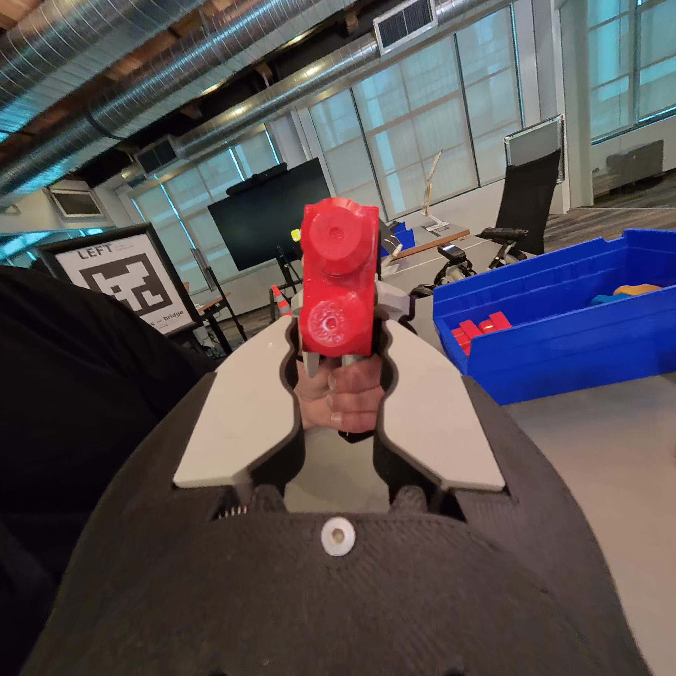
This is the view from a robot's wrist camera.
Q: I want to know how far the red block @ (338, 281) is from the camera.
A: 0.4 feet
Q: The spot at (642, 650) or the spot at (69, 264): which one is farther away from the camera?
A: the spot at (69, 264)
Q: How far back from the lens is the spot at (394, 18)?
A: 10.6 feet
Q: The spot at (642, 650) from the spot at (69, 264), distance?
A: 3.3 feet
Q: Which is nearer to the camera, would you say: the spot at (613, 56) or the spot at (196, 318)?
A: the spot at (196, 318)
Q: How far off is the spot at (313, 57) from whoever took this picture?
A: 12.0 feet
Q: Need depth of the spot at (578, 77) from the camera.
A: 12.0 feet
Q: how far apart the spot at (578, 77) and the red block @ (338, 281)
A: 18.9 feet
